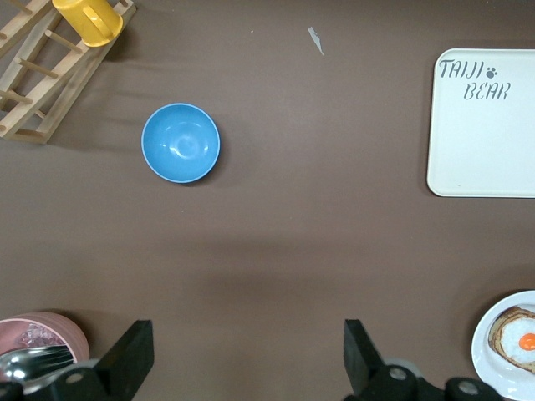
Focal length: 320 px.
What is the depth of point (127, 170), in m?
0.612
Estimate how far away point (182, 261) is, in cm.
63.1
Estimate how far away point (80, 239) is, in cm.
62.8
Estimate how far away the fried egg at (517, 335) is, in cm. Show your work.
Real span ≈ 8.3 cm
Edge pixels: (517, 319), (517, 361)
Apparent span = 361 - 319 = 42 px
Depth = focal length · real span / apparent span = 320 · 8.3 / 42 = 63.2 cm
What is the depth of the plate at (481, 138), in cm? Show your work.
Real span ≈ 26.7 cm
Edge pixels: (480, 197), (482, 50)
Apparent span = √((482 - 480)² + (197 - 50)²) = 147 px
Depth = focal length · real span / apparent span = 320 · 26.7 / 147 = 58.1 cm
